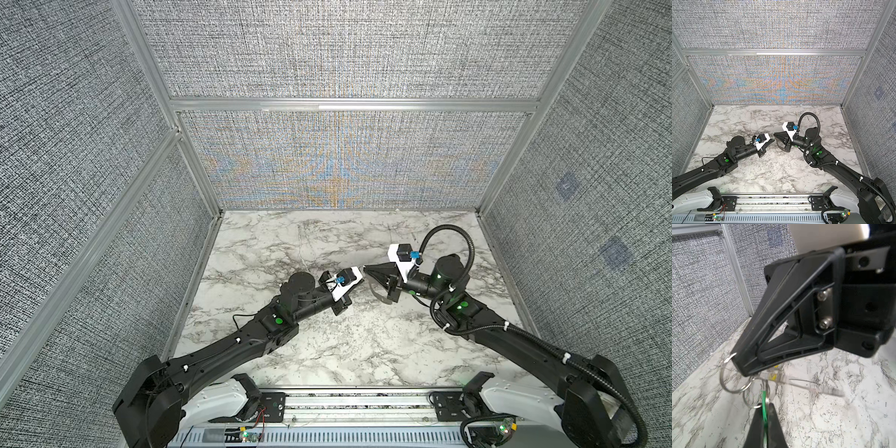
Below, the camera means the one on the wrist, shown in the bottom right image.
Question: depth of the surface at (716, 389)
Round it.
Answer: Around 16 inches.

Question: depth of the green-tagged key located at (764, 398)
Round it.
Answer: Around 4 inches.

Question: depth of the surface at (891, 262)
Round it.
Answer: Around 3 inches.

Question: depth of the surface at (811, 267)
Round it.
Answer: Around 3 inches.

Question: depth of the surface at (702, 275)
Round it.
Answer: Around 22 inches.

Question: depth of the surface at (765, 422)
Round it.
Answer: Around 3 inches.

